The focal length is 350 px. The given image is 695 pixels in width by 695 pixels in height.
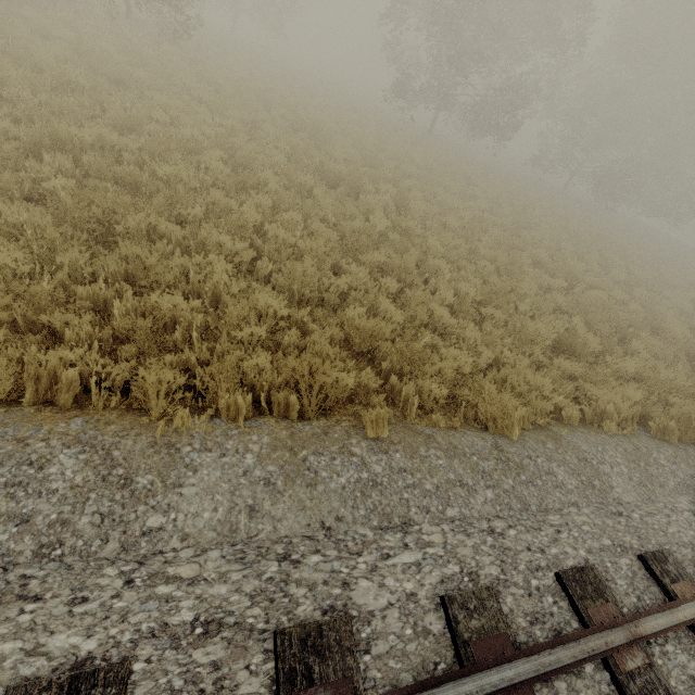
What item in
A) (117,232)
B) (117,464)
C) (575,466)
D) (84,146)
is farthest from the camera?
(84,146)

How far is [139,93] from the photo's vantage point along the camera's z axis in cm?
1020

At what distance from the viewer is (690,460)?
5535 millimetres

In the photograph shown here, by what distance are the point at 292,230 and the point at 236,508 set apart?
5764mm

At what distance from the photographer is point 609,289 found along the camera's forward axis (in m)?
13.0

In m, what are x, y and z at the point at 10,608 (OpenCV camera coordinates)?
(-1.77, 1.37, 1.82)

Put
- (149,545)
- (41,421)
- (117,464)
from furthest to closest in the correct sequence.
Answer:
1. (41,421)
2. (117,464)
3. (149,545)

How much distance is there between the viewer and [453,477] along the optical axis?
362 cm

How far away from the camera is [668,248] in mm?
31234

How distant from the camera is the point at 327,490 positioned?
3025 millimetres

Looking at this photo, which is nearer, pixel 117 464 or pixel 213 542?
pixel 213 542

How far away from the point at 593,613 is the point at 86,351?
5185 mm

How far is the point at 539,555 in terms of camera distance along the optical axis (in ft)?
10.2

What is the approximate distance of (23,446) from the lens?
8.24 ft

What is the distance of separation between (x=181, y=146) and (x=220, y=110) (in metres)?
4.75

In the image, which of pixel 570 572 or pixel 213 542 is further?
pixel 570 572

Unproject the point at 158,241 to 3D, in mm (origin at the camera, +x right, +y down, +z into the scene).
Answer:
(-2954, -1651, 5418)

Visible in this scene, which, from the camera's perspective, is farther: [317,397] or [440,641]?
[317,397]

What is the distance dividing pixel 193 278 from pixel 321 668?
14.2ft

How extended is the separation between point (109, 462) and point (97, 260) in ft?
11.4

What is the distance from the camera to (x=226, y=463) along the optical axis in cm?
290

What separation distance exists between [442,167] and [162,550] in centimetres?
2132

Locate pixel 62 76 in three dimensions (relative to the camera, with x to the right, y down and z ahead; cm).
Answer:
(-688, -654, 839)
